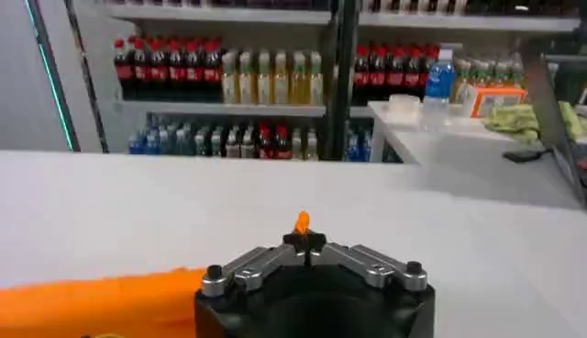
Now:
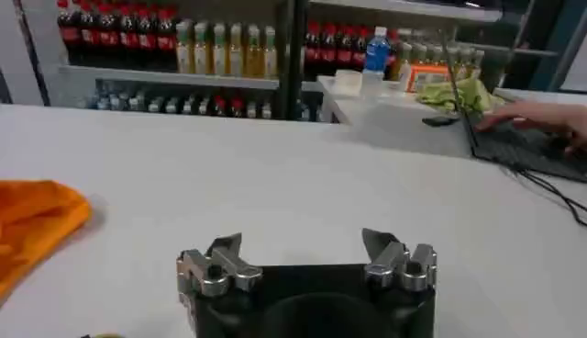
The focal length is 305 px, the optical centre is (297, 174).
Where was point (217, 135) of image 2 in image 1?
[270, 185]
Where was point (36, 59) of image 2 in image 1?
[94, 96]
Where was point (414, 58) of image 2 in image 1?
[473, 76]
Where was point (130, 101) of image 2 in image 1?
[177, 132]
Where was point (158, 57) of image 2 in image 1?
[204, 89]
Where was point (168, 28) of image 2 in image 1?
[214, 60]
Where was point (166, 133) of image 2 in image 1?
[215, 184]
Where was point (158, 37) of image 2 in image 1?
[205, 70]
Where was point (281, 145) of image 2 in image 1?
[343, 197]
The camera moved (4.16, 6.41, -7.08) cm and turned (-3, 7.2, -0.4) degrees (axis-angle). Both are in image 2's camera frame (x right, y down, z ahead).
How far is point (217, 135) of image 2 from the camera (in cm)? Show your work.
In image 1: (270, 185)
Lens distortion: small
Without the rotation = (270, 185) rotated by (3, -7.2, 0.4) degrees = (231, 169)
Shift in y = 169 - 135 = 34 px
Pixels from centre = 169 - 174 = -5 px
Depth = (focal length * move down - pixels from centre * move ahead) / shift = (305 * 6.41 - (-5) * (-7.08)) / 34 = (1955.05 - 35.4) / 34 = 1919.65 / 34 = 56.5 cm
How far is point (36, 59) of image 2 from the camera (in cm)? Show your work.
In image 1: (94, 96)
Lens distortion: small
Without the rotation = (94, 96) rotated by (3, -7.2, 0.4) degrees = (30, 68)
Shift in y = 68 - 59 = 9 px, too small to triangulate
Estimated depth ≈ 111.7 cm
